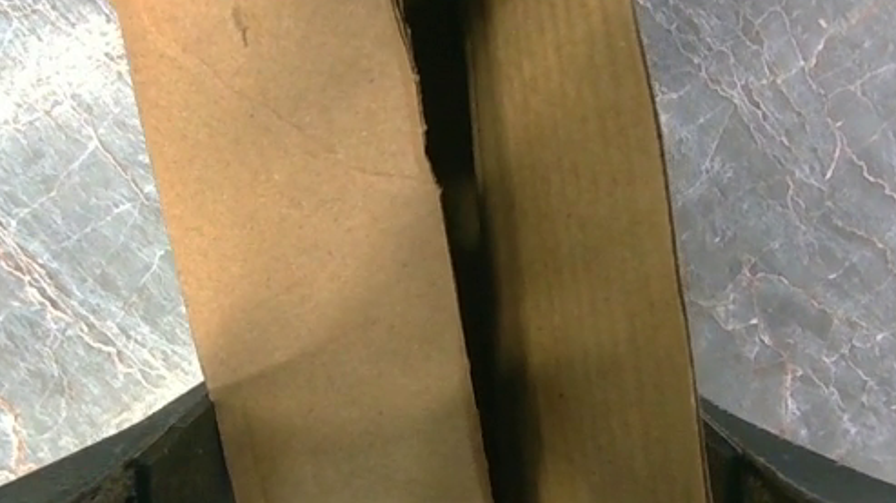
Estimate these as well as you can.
(1) Robot, how far are your fingertips from the paper box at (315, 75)?
a: 7.2 cm
b: 13.9 cm
Solution: a: 7.2 cm
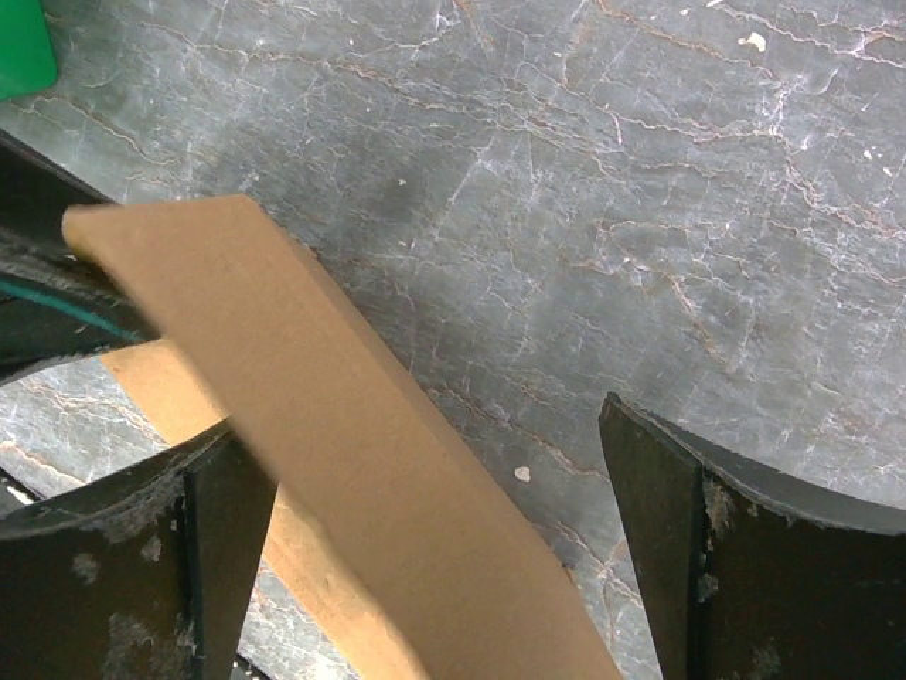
(2) Robot, how far are your fingertips from the brown paper box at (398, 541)?
a: 1.9 cm
b: 7.6 cm
c: 3.8 cm
Solution: c: 3.8 cm
